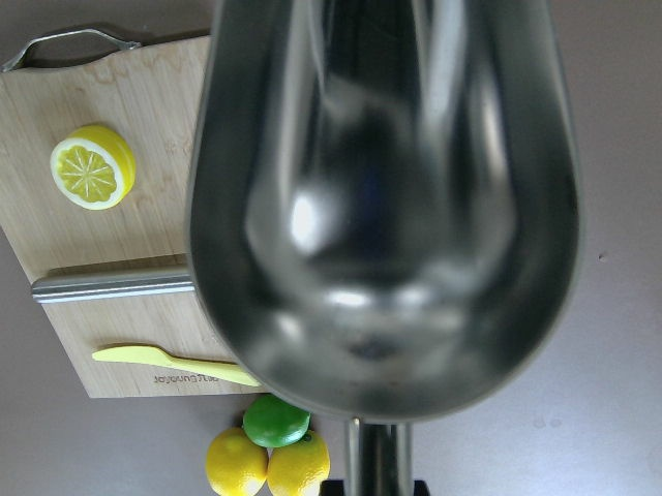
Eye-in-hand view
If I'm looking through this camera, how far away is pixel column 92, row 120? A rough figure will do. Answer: It's roughly 14 in from the lens.
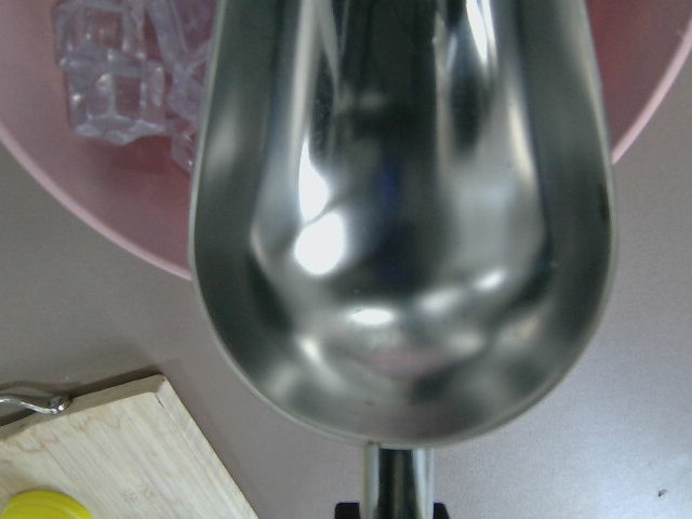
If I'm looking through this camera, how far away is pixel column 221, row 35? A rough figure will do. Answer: It's roughly 5 in from the lens.
